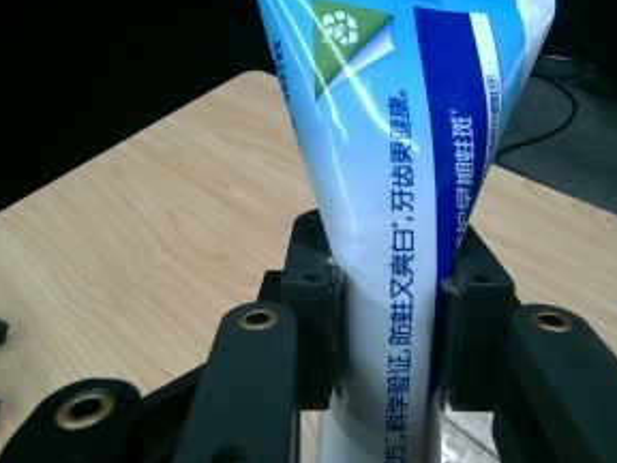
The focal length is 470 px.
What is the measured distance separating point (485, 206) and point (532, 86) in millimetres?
1470

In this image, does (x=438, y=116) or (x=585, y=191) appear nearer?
(x=438, y=116)

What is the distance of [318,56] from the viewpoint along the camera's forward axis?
7.7 centimetres

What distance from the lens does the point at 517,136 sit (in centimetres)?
145.1

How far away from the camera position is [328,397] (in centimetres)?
8.2

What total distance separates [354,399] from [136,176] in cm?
47.9

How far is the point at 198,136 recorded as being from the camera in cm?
54.8

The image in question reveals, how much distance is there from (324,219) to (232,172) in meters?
0.419

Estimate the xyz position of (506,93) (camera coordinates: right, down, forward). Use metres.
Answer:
(0.035, -0.024, 0.079)

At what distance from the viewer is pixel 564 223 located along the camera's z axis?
371mm

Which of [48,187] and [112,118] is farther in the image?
[112,118]

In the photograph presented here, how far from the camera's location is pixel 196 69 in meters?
0.848

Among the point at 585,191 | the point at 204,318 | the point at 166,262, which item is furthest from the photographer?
the point at 585,191

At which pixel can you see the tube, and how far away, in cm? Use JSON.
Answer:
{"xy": [401, 189], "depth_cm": 7.6}

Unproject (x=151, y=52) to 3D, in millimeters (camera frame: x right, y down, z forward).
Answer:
(-253, -290, 770)

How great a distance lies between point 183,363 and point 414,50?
1.034 ft

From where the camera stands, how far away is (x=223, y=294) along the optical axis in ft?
1.250

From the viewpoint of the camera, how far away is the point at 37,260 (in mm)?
448
